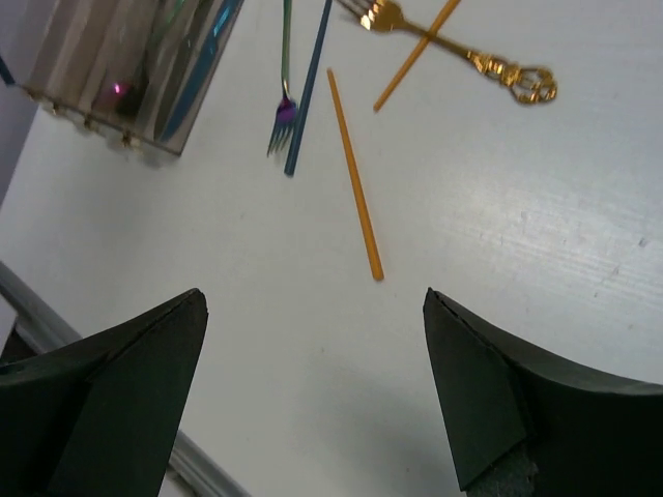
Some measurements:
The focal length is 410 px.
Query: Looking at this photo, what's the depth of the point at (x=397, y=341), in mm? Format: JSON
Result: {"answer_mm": 287}
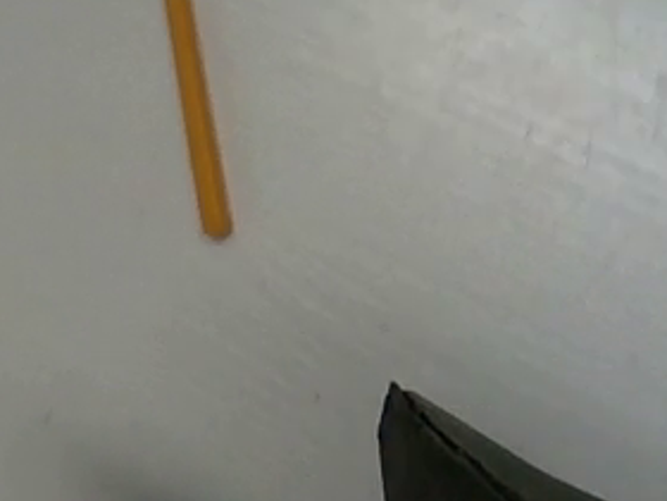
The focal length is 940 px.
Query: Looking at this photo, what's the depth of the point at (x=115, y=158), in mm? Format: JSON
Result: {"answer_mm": 244}
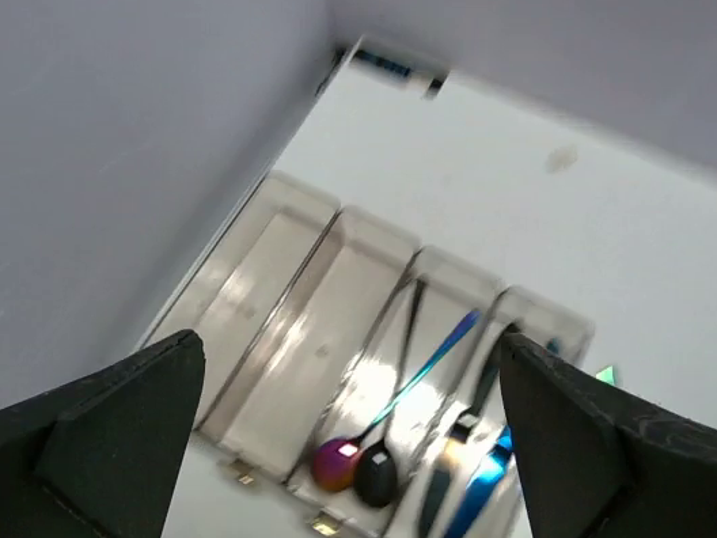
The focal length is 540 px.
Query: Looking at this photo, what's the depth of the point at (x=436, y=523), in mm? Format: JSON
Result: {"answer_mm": 421}
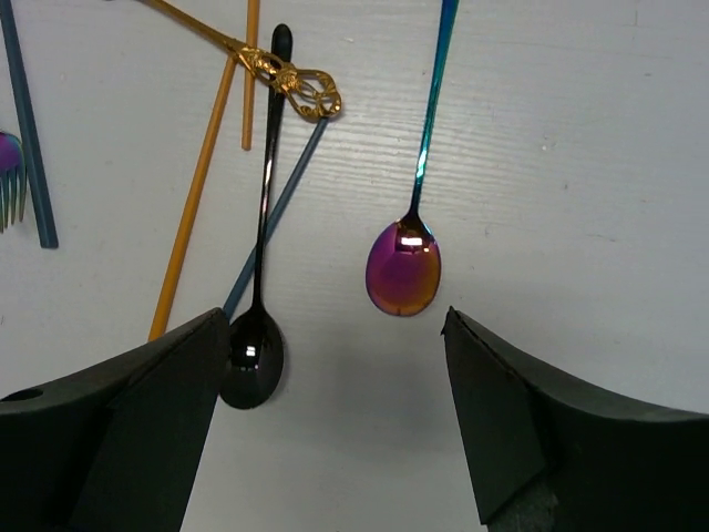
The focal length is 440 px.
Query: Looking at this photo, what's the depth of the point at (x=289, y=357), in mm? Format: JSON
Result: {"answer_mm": 255}
